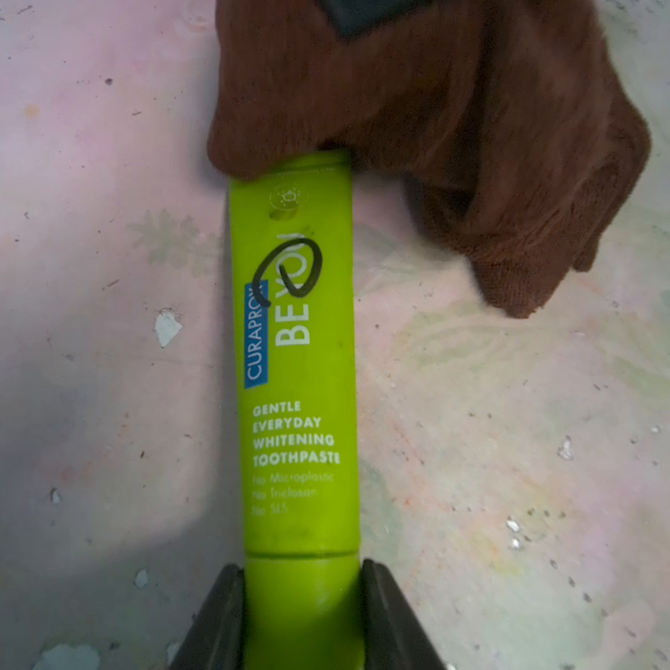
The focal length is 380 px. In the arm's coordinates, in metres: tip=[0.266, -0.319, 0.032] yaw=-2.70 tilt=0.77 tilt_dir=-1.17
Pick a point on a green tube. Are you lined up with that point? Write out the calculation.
Green tube: at (293, 208)
Where the gripper would land if lowered vertically: (305, 560)
Error right in the picture ≈ -0.003 m
Error up in the picture ≈ 0.087 m
Picture right, in the arm's axes = (cos(yaw), sin(yaw)) = (cos(-2.70), sin(-2.70)) = (-0.904, -0.427)
Picture up, in the arm's axes = (-sin(yaw), cos(yaw)) = (0.427, -0.904)
Move = error right × picture right + error up × picture up = -0.003 × (-0.904, -0.427) + 0.087 × (0.427, -0.904) = (0.040, -0.077) m
New position = tip + move = (0.266, -0.319) + (0.040, -0.077) = (0.306, -0.396) m
Distance to move = √(0.040² + (-0.077)²) = 0.087 m
Lined up (within 0.02 m)? 0.087 ≥ 0.02, so no
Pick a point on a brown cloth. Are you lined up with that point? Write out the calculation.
Brown cloth: at (475, 97)
Where the gripper would land if lowered vertically: (305, 560)
Error right in the picture ≈ 0.038 m
Error up in the picture ≈ 0.096 m
Picture right, in the arm's axes = (cos(yaw), sin(yaw)) = (cos(-2.70), sin(-2.70)) = (-0.904, -0.427)
Picture up, in the arm's axes = (-sin(yaw), cos(yaw)) = (0.427, -0.904)
Move = error right × picture right + error up × picture up = 0.038 × (-0.904, -0.427) + 0.096 × (0.427, -0.904) = (0.007, -0.103) m
New position = tip + move = (0.266, -0.319) + (0.007, -0.103) = (0.273, -0.422) m
Distance to move = √(0.007² + (-0.103)²) = 0.103 m
Lined up (within 0.02 m)? 0.103 ≥ 0.02, so no
